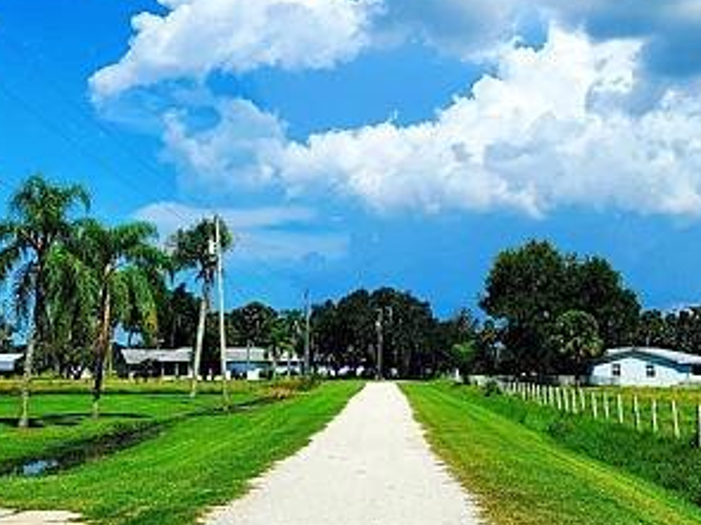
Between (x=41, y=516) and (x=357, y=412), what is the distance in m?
33.5

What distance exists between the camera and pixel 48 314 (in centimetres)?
4869

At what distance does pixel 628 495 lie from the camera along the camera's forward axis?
1986 cm

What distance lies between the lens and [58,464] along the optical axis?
27.0 meters

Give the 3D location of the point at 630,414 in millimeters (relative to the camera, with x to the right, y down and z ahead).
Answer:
(11006, 5938, 47129)

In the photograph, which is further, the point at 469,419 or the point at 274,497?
the point at 469,419

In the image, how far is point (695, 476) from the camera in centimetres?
2520

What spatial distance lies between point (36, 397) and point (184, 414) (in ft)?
76.9

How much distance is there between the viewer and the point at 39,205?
4430 centimetres

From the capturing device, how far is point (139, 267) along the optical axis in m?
55.7

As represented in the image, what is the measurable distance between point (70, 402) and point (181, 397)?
464 inches

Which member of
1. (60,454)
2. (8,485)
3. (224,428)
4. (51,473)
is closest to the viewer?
(8,485)

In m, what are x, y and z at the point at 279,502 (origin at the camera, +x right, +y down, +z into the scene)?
(-1.00, 3.35, 17.10)

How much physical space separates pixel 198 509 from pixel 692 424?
98.1 ft

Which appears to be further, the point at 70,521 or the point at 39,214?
the point at 39,214

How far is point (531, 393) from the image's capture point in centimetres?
7161

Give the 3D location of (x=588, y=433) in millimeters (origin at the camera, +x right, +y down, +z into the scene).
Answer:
(7318, 5239, 37043)

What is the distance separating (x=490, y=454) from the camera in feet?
84.4

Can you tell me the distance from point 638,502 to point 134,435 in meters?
21.2

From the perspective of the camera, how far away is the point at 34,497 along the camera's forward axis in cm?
1806

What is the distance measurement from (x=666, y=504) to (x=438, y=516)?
6095 mm

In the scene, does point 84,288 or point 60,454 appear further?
point 84,288

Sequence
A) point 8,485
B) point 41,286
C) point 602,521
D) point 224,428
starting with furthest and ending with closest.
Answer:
point 41,286
point 224,428
point 8,485
point 602,521
